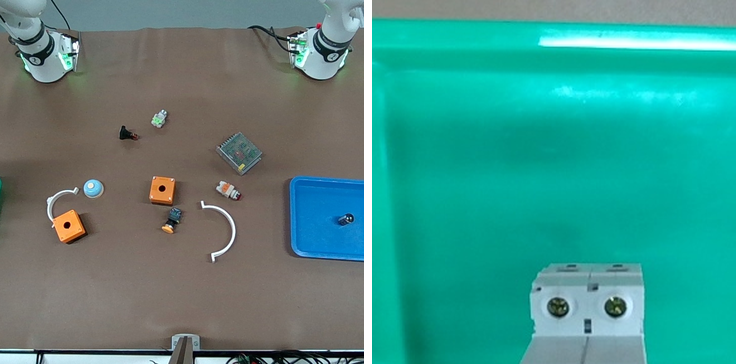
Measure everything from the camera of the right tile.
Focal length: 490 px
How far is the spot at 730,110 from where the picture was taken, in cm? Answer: 28.0 cm
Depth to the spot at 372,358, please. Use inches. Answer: 12.2 in
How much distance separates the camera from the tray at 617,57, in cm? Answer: 26.5 cm
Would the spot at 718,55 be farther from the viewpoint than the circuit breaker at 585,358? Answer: yes
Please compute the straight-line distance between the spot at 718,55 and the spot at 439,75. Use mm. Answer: 157 mm
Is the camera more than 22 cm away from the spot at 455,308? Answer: yes
